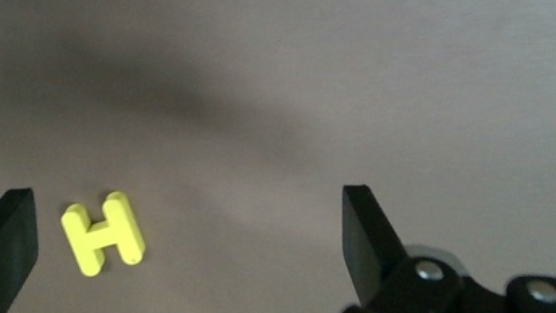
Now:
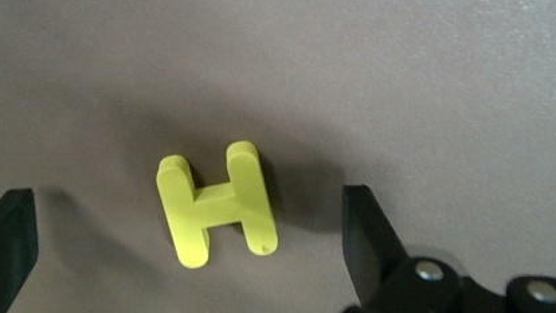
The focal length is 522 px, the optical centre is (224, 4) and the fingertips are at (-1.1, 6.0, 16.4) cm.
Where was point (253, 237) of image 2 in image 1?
[125, 252]
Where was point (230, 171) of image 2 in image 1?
[107, 212]
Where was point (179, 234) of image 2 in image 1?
[79, 254]
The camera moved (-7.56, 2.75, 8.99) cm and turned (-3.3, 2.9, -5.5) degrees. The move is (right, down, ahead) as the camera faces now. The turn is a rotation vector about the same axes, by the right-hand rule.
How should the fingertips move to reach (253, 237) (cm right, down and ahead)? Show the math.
Same point in image 1: (125, 252)
Lens distortion: small
Corrected for the turn = (125, 252) rotated by (3.3, -2.9, 5.5) degrees = (78, 207)
Parallax in x = 78 − 253 = -175 px
Pixels from centre = 78 − 224 = -146 px
Depth = (focal length × move right − pixels from centre × move ahead) ÷ parallax = (522 × (-7.56) − (-146) × 8.99) ÷ (-175) = (-3946.32 − (-1312.54)) ÷ (-175) = -2633.78 ÷ (-175) = 15.1 cm
Right of the camera = (x − centre x) × depth ÷ focal length = (253 − 224) × 15.1 ÷ 522 = 0.8 cm
Down from the camera = (y − centre y) × depth ÷ focal length = (237 − 4) × 15.1 ÷ 522 = 6.7 cm
From the fingertips = (right, down, depth) − fingertips = (0.8, 6.7, 15.1) − (-1.1, 6.0, 16.4) = (1.9, 0.7, -1.3) cm
Would the fingertips close on that exact spot? yes
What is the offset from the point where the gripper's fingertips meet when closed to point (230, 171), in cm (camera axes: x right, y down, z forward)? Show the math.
Same point in image 1: (107, 212)
Lens distortion: small
Corrected for the turn = (107, 212) rotated by (3.3, -2.9, 5.5) degrees = (64, 167)
Parallax in x = 64 − 230 = -166 px
Pixels from centre = 64 − 224 = -160 px
Depth = (focal length × move right − pixels from centre × move ahead) ÷ parallax = (522 × (-7.56) − (-160) × 8.99) ÷ (-166) = (-3946.32 − (-1438.4)) ÷ (-166) = -2507.92 ÷ (-166) = 15.1 cm
Right of the camera = (x − centre x) × depth ÷ focal length = (230 − 224) × 15.1 ÷ 522 = 0.2 cm
Down from the camera = (y − centre y) × depth ÷ focal length = (171 − 4) × 15.1 ÷ 522 = 4.8 cm
From the fingertips = (right, down, depth) − fingertips = (0.2, 4.8, 15.1) − (-1.1, 6.0, 16.4) = (1.3, -1.2, -1.3) cm
Would the fingertips close on that exact spot? maybe
